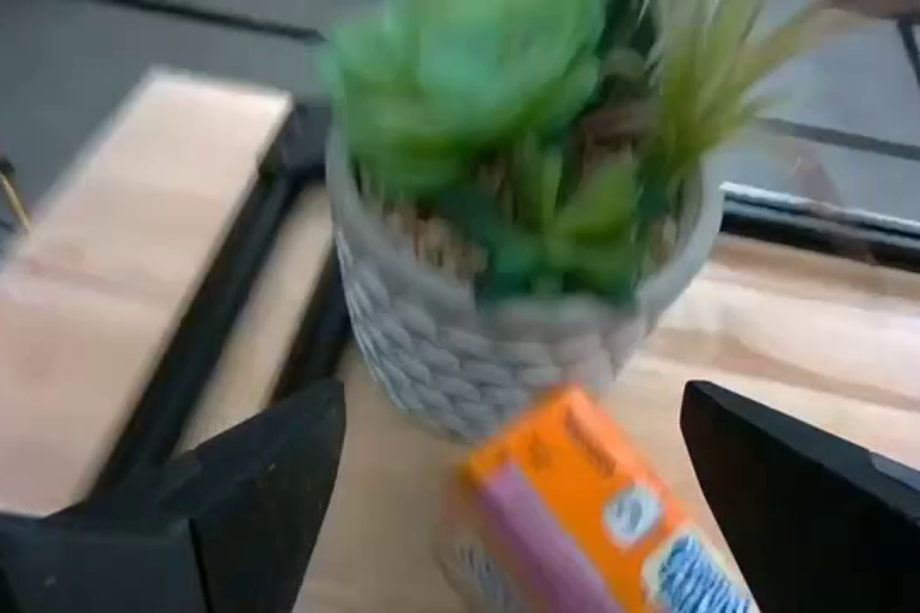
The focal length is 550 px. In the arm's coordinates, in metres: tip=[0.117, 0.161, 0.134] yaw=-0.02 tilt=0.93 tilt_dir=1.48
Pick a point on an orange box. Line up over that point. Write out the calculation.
Orange box: pixel (605, 509)
Spot straight below the gripper: (502, 450)
Gap right in the image ~ 0.023 m
Gap up in the image ~ -0.014 m
Image right, in the arm's axes = (cos(yaw), sin(yaw)) = (cos(-0.02), sin(-0.02)) = (1.000, -0.020)
Image up, in the arm's axes = (-sin(yaw), cos(yaw)) = (0.020, 1.000)
Move = gap right * image right + gap up * image up = 0.023 * (1.000, -0.020) + (-0.014) * (0.020, 1.000) = (0.023, -0.014) m
New position = tip + move = (0.117, 0.161) + (0.023, -0.014) = (0.140, 0.147) m
Distance to move = sqrt(0.023**2 + (-0.014)**2) = 0.027 m
Lined up before moving (within 0.02 m)? 0.027 >= 0.02, so no
